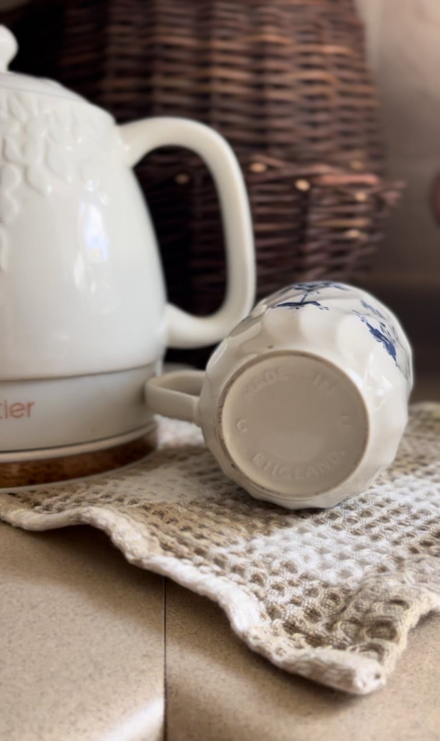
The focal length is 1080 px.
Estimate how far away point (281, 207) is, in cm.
59.3
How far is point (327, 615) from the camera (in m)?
0.37
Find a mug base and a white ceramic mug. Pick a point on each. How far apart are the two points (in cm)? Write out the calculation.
Mug base: pixel (293, 428), depth ≈ 41.7 cm
White ceramic mug: pixel (301, 395), depth ≈ 41.4 cm
Difference in the image plane ≈ 1.3 cm
Depth difference = 41.7 - 41.4 = 0.3 cm
Straight-line distance = √(difference in the image plane² + depth difference²) = √(1.3² + 0.3²) = 1.3 cm
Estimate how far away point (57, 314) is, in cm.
45.4
